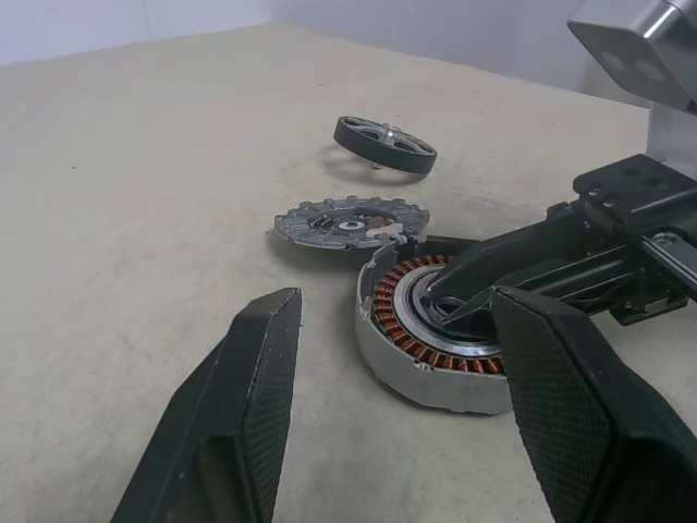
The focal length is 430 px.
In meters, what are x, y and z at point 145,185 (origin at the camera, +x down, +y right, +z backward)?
(-0.055, -0.143, -0.293)

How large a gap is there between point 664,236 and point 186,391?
0.159 metres

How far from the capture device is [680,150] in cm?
15.4

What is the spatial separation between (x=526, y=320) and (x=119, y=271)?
0.692 feet

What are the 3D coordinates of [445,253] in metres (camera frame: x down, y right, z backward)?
(-0.006, 0.047, -0.215)

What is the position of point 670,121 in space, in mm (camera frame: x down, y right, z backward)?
(-52, 115, -152)

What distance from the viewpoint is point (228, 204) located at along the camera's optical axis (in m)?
0.280

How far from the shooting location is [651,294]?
15.3 cm

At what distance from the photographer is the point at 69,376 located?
17.3 centimetres

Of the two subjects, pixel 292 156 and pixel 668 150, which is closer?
pixel 668 150

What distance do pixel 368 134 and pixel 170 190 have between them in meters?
0.144

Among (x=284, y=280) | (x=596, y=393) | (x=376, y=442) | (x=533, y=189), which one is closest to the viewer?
(x=596, y=393)

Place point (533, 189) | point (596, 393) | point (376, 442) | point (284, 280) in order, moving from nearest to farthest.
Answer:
point (596, 393) → point (376, 442) → point (284, 280) → point (533, 189)

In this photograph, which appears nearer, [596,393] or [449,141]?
[596,393]

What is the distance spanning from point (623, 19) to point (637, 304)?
0.317 feet

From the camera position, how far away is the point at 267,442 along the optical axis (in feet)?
0.230

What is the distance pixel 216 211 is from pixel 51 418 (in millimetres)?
149

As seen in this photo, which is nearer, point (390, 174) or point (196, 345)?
point (196, 345)

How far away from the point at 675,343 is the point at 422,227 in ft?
0.434

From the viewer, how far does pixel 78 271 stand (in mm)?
222

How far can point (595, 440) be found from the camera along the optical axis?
0.202 ft

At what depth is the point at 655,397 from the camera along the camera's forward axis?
0.201 feet

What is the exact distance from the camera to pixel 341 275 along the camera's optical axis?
0.226 meters
